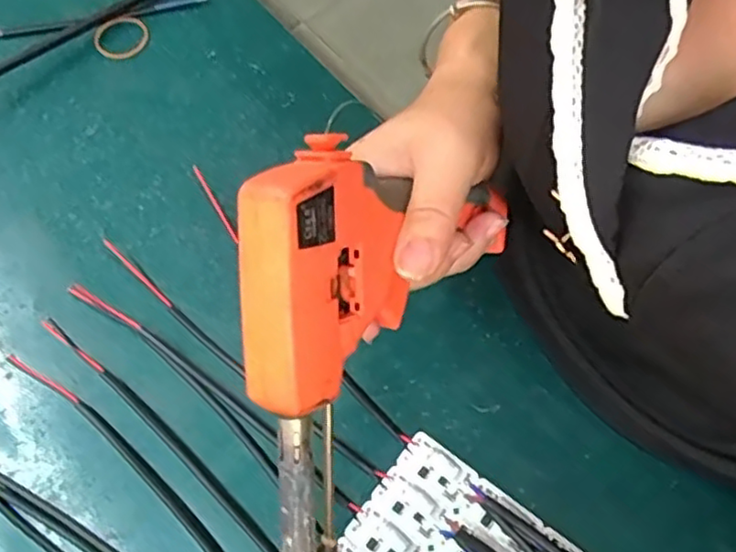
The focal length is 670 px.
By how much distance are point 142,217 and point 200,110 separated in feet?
0.26

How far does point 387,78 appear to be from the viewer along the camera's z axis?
4.630 ft

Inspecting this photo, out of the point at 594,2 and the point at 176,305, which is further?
the point at 176,305

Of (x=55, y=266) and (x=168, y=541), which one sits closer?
(x=168, y=541)

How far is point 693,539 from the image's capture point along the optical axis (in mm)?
307

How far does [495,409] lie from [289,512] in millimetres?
123

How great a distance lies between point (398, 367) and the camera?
341 millimetres

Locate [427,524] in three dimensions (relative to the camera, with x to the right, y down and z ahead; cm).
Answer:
(2.7, 11.3, 30.7)

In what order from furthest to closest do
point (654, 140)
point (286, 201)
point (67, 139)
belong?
point (67, 139)
point (286, 201)
point (654, 140)

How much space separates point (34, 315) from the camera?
0.35m

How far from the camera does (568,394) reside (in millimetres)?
331

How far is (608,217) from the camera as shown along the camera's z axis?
0.20 meters

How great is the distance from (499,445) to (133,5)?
1.161 ft

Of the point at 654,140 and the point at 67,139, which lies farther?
the point at 67,139

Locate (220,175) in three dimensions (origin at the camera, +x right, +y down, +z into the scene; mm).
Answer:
(-86, -58, 389)

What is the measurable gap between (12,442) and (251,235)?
0.19 meters

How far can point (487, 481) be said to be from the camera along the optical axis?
1.031 ft

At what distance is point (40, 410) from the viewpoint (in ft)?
1.09

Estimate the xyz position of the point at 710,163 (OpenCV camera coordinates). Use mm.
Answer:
(90, -30, 179)

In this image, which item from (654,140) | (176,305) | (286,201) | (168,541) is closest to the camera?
(654,140)

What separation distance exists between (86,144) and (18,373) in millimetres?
142

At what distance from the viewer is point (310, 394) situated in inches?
9.26

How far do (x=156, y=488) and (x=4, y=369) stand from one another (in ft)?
0.34
